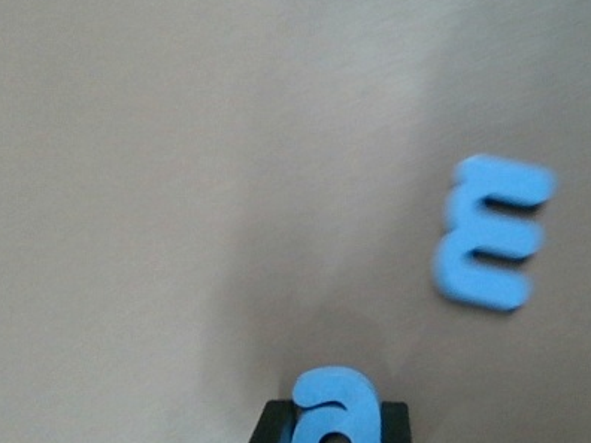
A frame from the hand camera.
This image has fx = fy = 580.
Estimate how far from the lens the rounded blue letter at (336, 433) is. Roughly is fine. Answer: approximately 15 cm
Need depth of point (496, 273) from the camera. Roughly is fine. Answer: approximately 14 cm
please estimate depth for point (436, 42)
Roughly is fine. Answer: approximately 15 cm
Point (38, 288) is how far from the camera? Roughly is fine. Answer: approximately 18 cm
